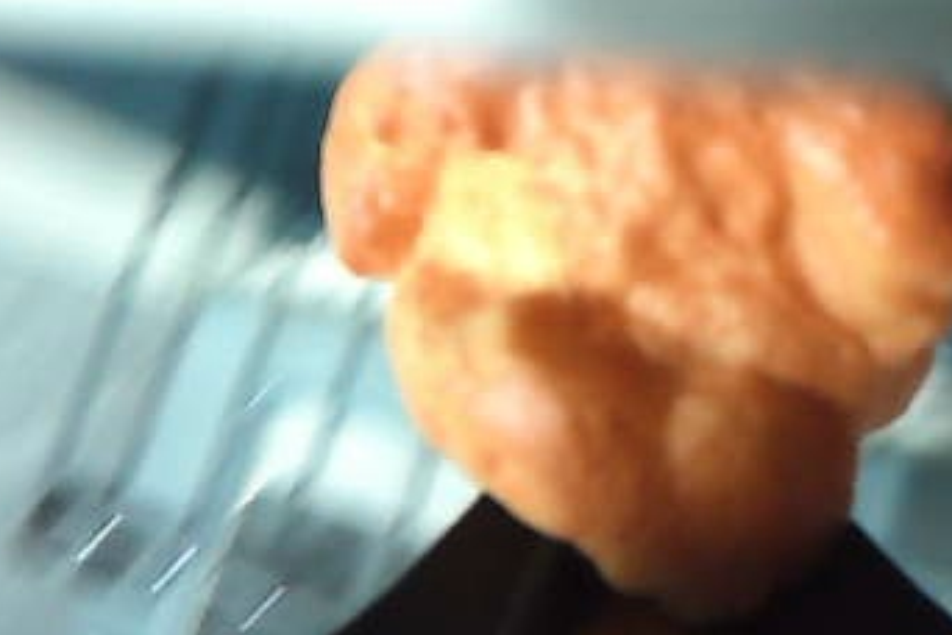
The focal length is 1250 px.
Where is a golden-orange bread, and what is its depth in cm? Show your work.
Location: (675, 279)
Edges: (640, 591), (671, 71)
Apparent size = √((671 − 640)² + (591 − 71)²) = 521 px
Actual size ≈ 3.5 cm
Distance = focal length × actual size / apparent size = 1250 × 3.5 / 521 = 8.4 cm
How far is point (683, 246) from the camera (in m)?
0.085
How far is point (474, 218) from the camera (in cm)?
9.0
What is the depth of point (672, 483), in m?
0.081
